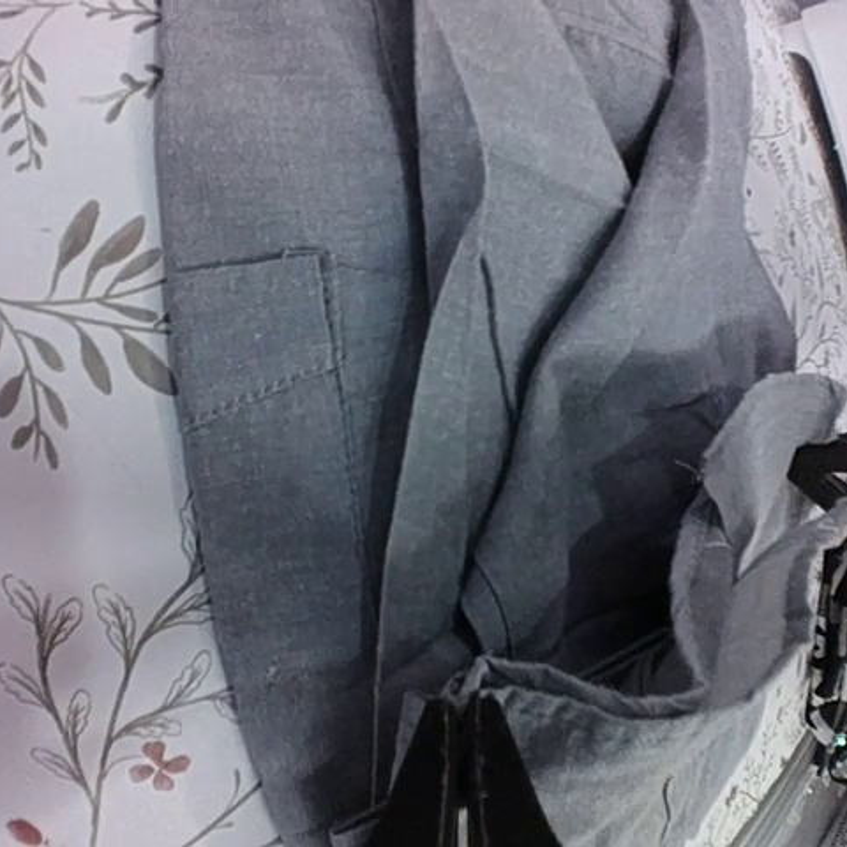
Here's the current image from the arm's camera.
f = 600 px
does the gripper's pointing line pass within 2.7cm of the grey cloth @ 473,304
Return a boolean.
False
